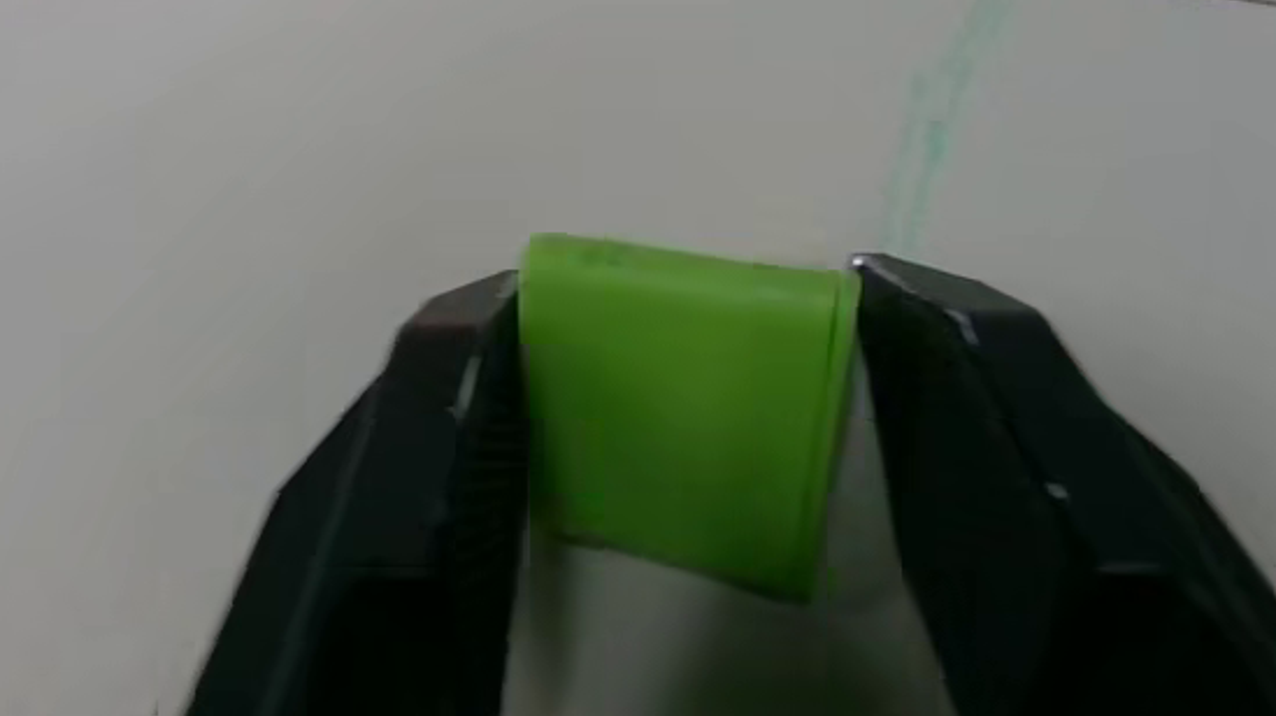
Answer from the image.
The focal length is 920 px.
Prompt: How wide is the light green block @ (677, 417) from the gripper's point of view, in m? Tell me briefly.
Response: Around 0.029 m, I'd say.

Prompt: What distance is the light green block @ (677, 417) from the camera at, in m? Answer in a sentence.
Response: It's roughly 0.084 m from the lens.

